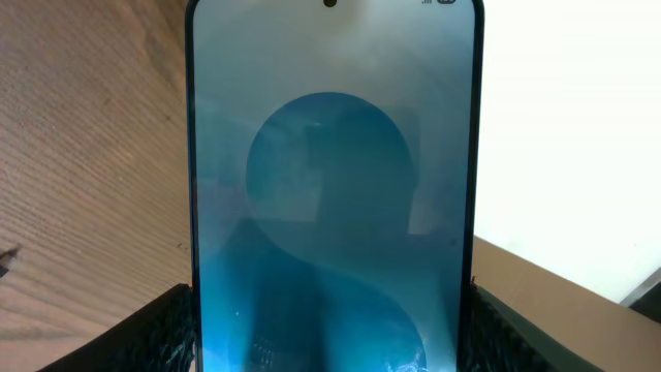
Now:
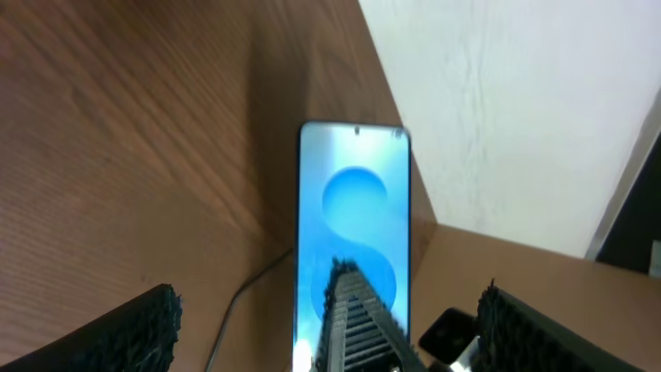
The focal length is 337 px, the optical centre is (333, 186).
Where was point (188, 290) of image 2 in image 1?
hidden
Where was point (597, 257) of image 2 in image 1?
[633, 305]
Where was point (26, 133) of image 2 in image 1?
[91, 75]
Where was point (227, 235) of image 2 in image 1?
hidden
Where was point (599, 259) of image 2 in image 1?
[636, 308]
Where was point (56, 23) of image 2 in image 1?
out of view
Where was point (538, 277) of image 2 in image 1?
[564, 311]
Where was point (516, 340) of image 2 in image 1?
on the gripper
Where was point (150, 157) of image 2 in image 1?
hidden
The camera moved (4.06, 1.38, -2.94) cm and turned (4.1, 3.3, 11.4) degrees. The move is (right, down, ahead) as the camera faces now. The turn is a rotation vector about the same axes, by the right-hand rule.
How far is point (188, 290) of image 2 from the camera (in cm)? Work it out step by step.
Same point in image 1: hidden, so can't triangulate
Estimated depth: about 34.9 cm
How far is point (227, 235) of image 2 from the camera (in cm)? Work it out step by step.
Same point in image 1: hidden, so can't triangulate
Estimated depth: about 37.5 cm
